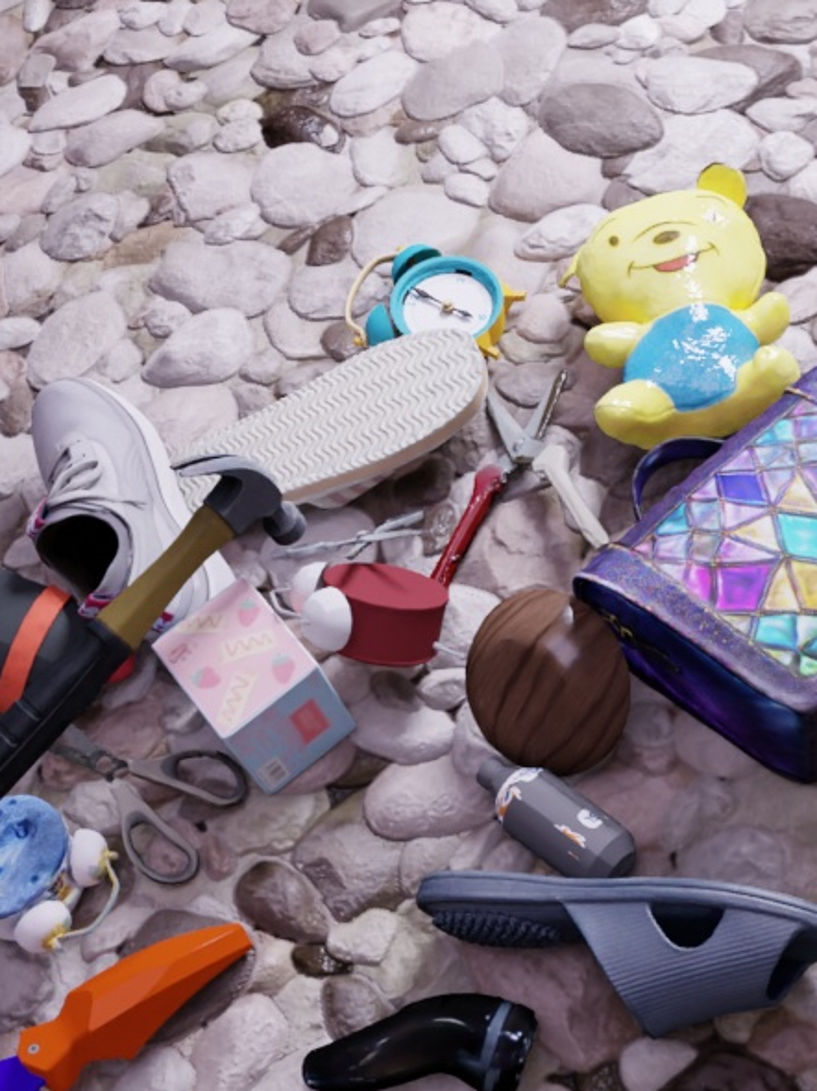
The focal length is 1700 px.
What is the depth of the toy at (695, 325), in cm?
118.2
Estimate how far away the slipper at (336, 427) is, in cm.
122.9
